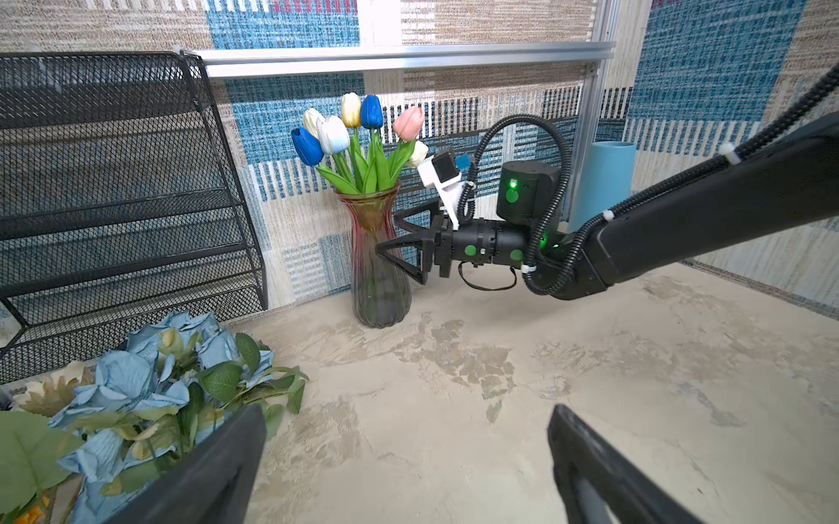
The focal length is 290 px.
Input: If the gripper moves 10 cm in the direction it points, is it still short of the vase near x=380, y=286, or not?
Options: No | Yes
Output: Yes
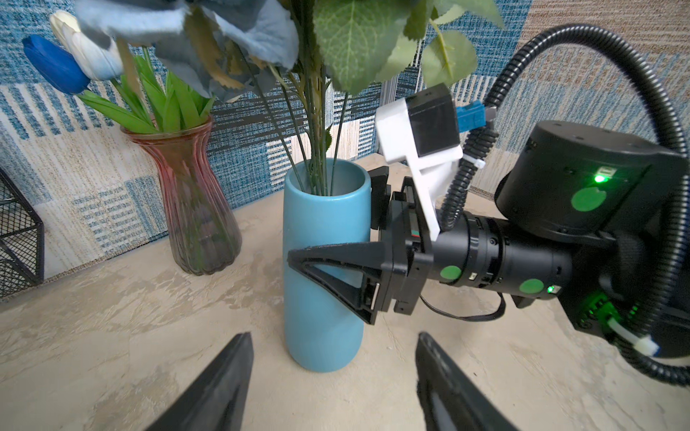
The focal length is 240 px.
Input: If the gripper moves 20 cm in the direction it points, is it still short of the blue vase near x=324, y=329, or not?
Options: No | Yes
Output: No
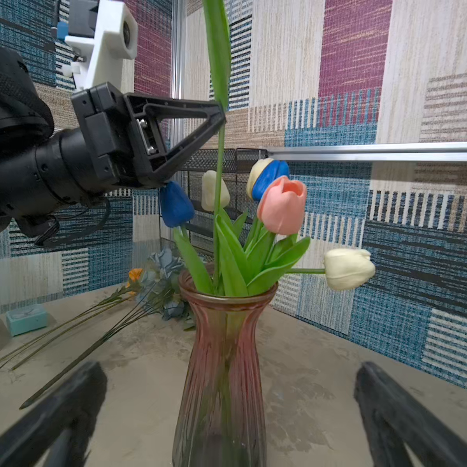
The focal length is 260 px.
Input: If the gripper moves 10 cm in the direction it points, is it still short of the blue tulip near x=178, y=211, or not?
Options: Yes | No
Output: Yes
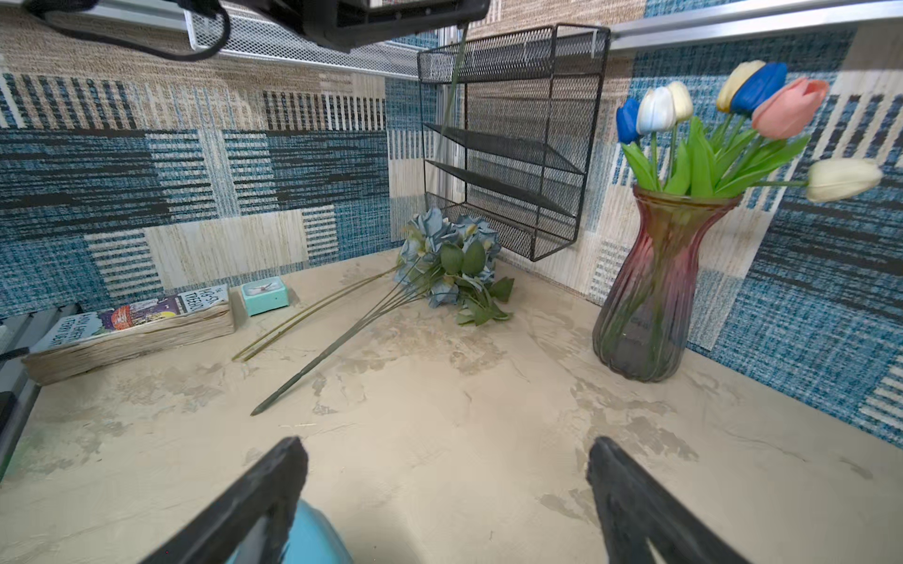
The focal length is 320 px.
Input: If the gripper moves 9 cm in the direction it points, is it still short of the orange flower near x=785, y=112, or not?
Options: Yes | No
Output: Yes
